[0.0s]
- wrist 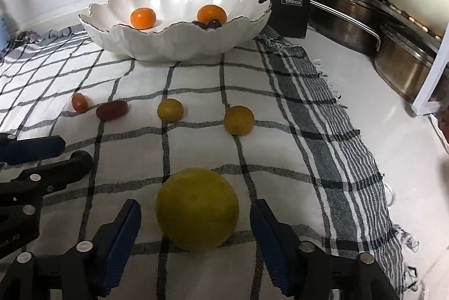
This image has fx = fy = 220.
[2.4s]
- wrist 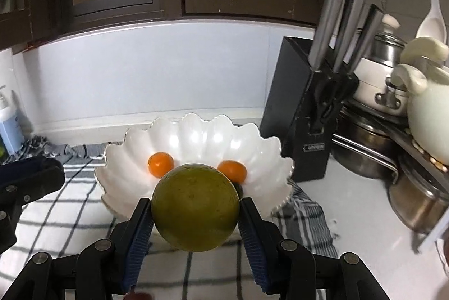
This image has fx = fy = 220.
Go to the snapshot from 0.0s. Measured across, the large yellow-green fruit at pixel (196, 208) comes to 4.5cm.
